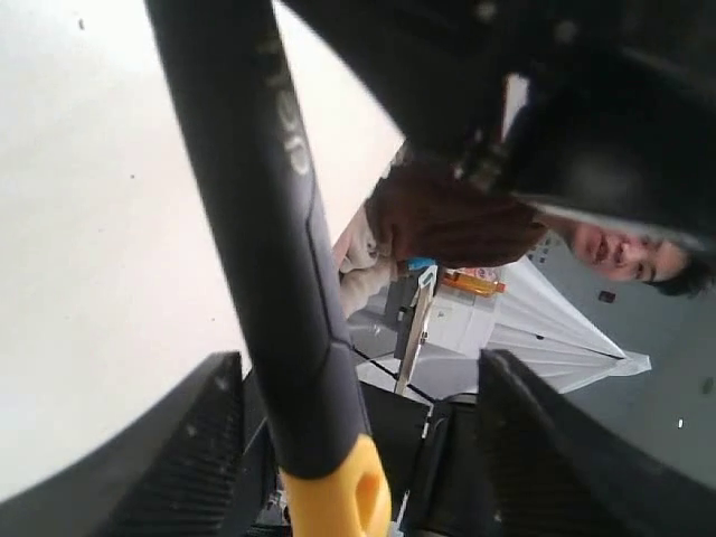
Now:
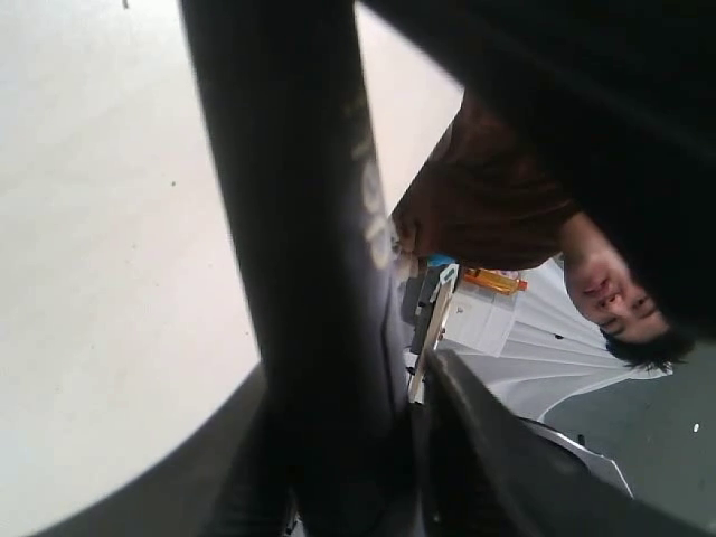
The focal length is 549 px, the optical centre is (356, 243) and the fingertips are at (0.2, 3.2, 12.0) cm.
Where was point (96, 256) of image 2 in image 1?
[62, 238]
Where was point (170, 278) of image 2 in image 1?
[133, 260]
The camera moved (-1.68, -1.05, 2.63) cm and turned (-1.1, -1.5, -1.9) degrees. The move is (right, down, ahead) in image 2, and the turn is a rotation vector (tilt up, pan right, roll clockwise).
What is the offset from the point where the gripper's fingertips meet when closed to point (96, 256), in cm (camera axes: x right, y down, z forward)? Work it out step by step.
Same point in image 1: (62, 238)
Lens distortion: small
Without the rotation = (62, 238) rotated by (1.1, 1.5, 1.9) degrees = (81, 218)
Shift in y = 218 - 256 = -38 px
Pixels from centre = 218 - 243 = -25 px
Depth = (focal length × move down - pixels from centre × move ahead) / shift = (549 × (-1.05) - (-25) × 2.63) / (-38) = (-576.45 - (-65.75)) / (-38) = -510.7 / (-38) = 13.4 cm
Right of the camera = (x - centre x) × depth / focal length = (96 - 356) × 13.4 / 549 = -6.3 cm
Down from the camera = (y - centre y) × depth / focal length = (256 - 243) × 13.4 / 549 = 0.3 cm
Offset = (right, down, depth) - fingertips = (-6.3, 0.3, 13.4) - (0.2, 3.2, 12.0) = (-6.5, -2.9, 1.4) cm
Between the fingers? no
